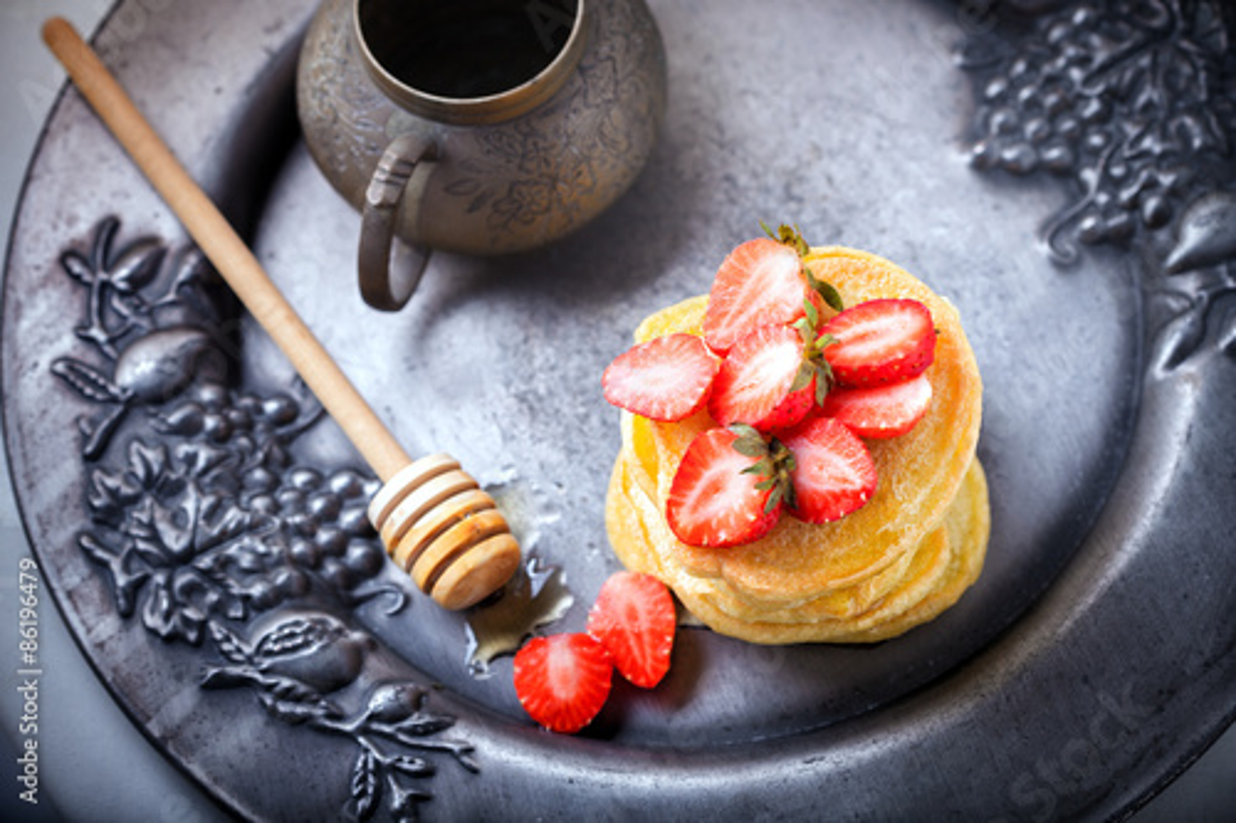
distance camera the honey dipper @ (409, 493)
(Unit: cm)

Close to 37 centimetres.

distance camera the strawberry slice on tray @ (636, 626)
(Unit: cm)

Close to 38 centimetres.

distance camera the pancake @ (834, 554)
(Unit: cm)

Close to 35 centimetres.

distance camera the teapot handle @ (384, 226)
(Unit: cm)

Close to 37 centimetres.

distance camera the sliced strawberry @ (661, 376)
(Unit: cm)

Close to 35 centimetres.

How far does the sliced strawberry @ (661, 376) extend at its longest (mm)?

I'd say 25 millimetres.

